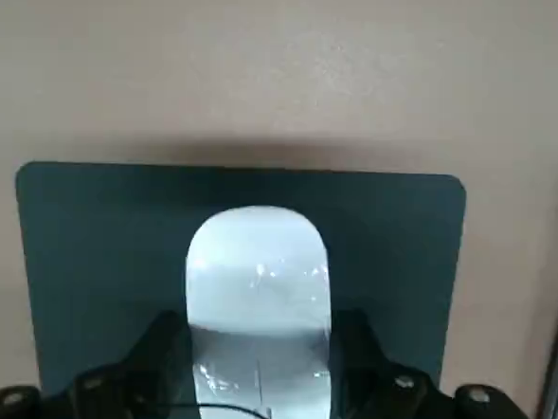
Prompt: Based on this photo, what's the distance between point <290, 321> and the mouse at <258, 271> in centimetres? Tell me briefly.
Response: About 2.3 cm.

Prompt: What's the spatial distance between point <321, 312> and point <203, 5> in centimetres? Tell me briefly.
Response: Looks like 13.6 cm.

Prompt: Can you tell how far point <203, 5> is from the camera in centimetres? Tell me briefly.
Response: 15.6 cm or so.

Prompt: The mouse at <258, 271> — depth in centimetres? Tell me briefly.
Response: Around 13.4 cm.

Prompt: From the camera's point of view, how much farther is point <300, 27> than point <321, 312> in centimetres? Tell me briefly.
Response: Point <300, 27> is 2.1 cm farther back.

